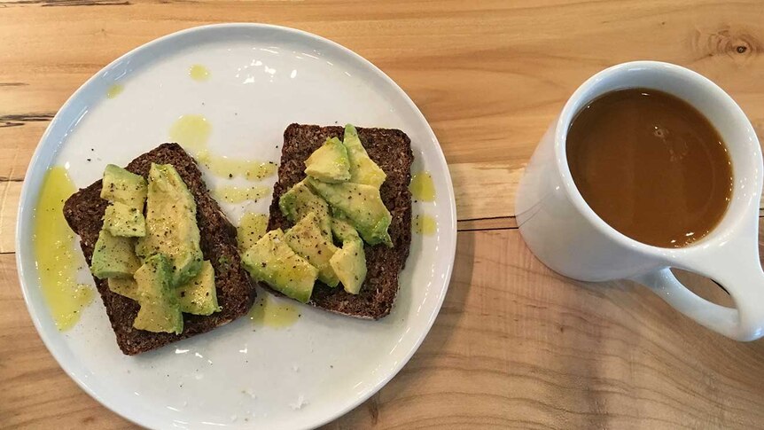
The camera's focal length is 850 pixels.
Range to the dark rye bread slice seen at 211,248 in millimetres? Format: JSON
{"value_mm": 414}
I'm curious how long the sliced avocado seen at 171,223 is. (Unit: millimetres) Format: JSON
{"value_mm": 57}
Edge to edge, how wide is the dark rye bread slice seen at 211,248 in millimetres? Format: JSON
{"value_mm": 71}
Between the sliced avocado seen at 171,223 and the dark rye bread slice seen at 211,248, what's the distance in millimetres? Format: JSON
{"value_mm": 24}
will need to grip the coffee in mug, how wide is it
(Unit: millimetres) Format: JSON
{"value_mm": 77}
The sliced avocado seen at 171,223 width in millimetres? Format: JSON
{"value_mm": 28}
